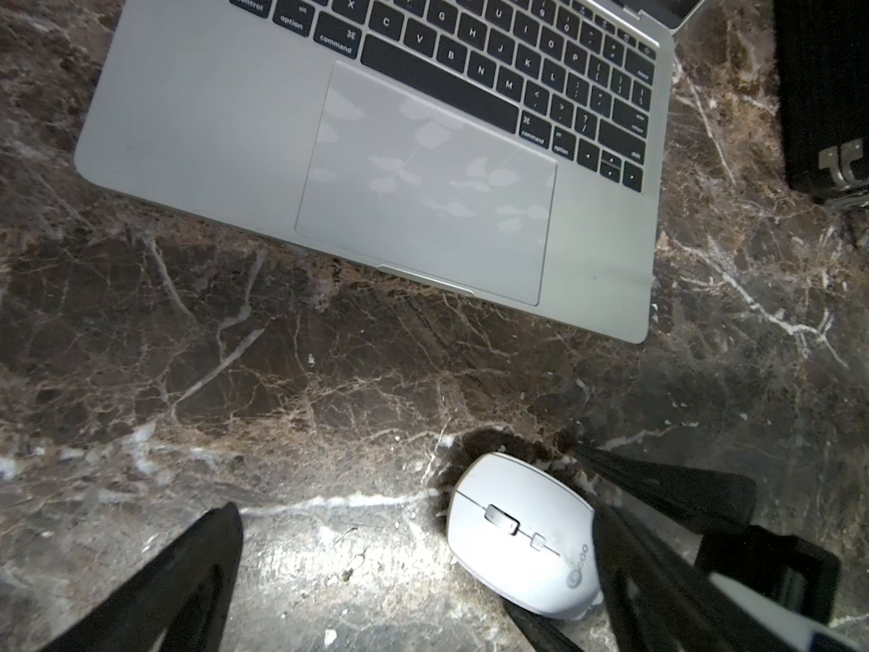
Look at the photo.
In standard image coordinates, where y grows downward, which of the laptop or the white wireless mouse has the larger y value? the white wireless mouse
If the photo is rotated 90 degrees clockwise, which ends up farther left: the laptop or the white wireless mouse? the white wireless mouse
